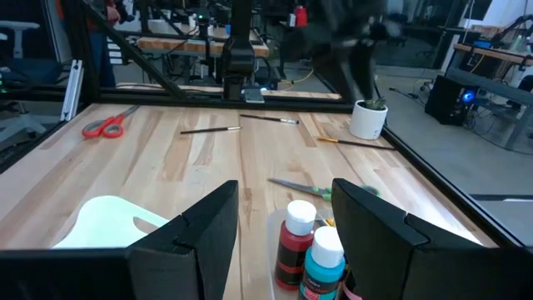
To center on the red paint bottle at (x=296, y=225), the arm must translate right.
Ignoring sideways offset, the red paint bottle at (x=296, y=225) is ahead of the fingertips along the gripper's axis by 0.107 metres.
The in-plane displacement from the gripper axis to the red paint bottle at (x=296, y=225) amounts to 0.017 metres to the right and 0.094 metres down.
